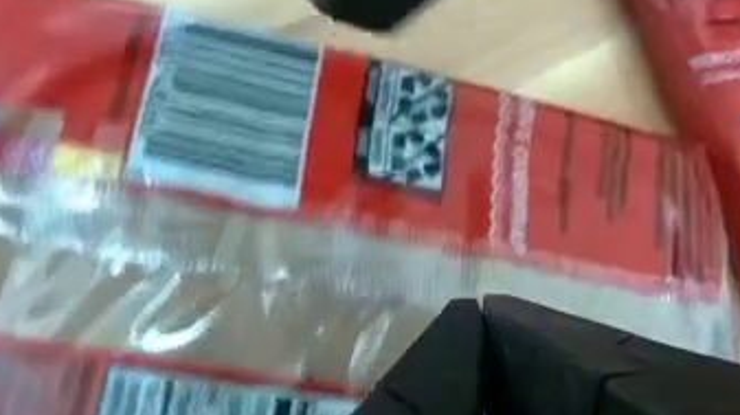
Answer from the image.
Input: Which lies at the greater depth: the spot at column 534, row 62 or the spot at column 77, row 141?
Output: the spot at column 534, row 62
Input: is the spot at column 453, row 146 behind the spot at column 12, row 308 depth-wise
Output: yep
Input: How far from the camera would you say the spot at column 561, row 361 is?
Output: 7.3 centimetres
Input: Taking 25 centimetres as the threshold, is the spot at column 88, row 62 beyond it from the camera?
Output: nope
Input: How far into the scene is the spot at column 71, row 137, counting from the camera?
Output: 11.7 centimetres
Input: How far is it from the spot at column 77, row 141 over to the spot at column 88, row 62?
Output: 1.5 centimetres
